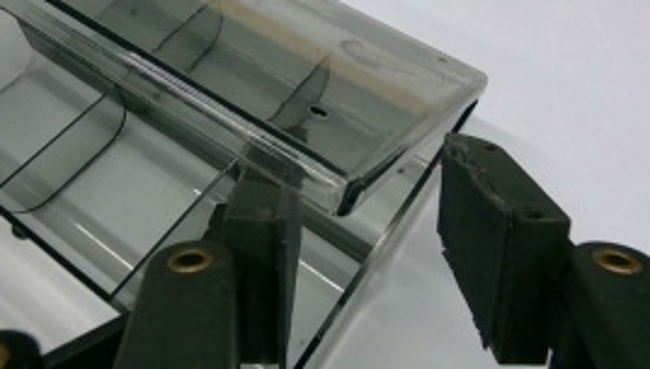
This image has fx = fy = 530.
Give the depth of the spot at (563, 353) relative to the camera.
roughly 70 mm
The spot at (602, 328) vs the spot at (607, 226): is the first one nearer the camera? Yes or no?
yes
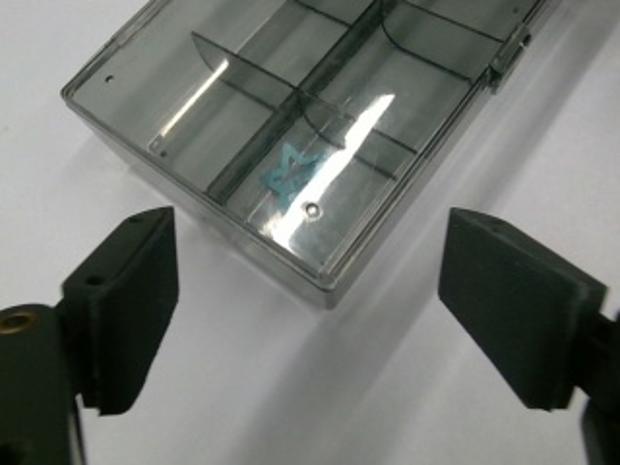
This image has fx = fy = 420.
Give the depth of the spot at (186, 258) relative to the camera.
roughly 173 mm
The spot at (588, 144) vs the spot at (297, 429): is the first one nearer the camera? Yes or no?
no
